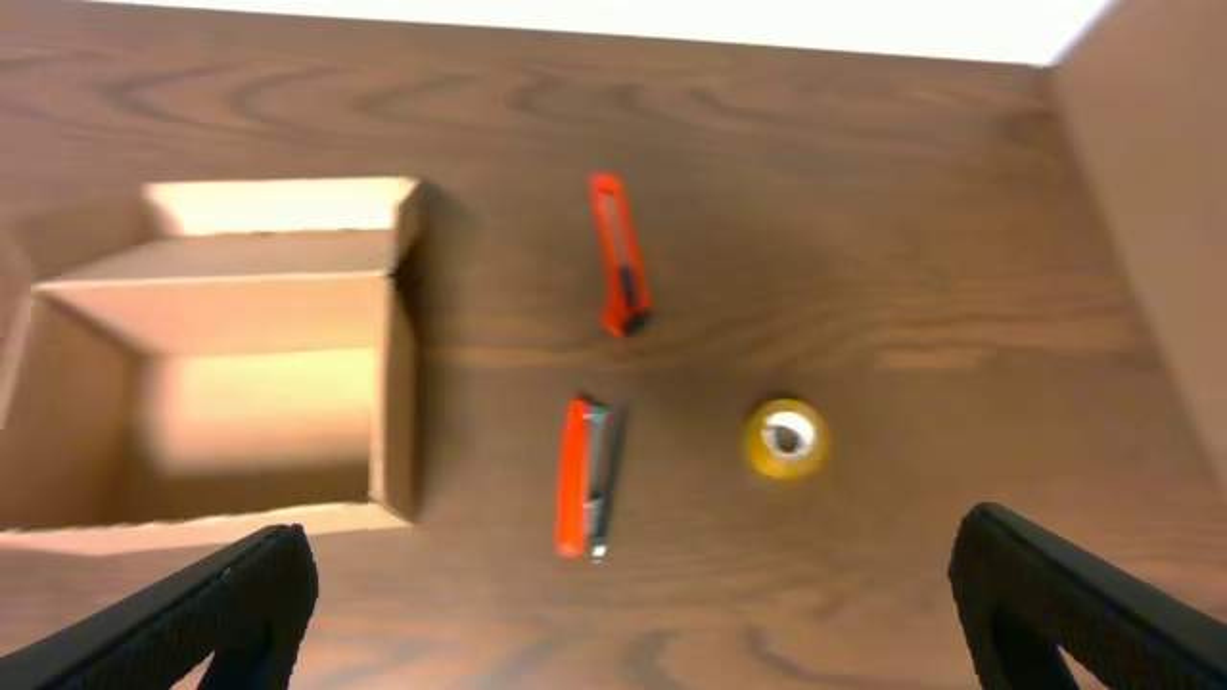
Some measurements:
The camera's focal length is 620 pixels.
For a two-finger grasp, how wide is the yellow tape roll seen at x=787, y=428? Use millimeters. 61 mm
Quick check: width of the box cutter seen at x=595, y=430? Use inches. 1.5 in
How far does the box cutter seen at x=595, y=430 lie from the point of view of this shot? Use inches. 17.7 in
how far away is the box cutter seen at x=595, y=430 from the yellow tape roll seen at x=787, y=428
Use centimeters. 14.3 cm
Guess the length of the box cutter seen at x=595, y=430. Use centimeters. 10.5 cm
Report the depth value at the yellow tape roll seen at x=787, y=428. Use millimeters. 463 mm
